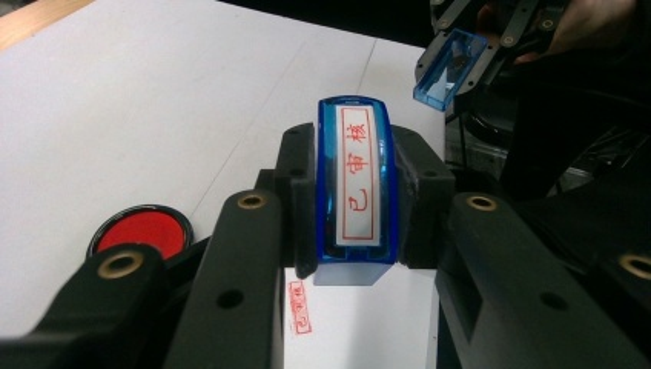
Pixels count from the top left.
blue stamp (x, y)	x=356, y=188
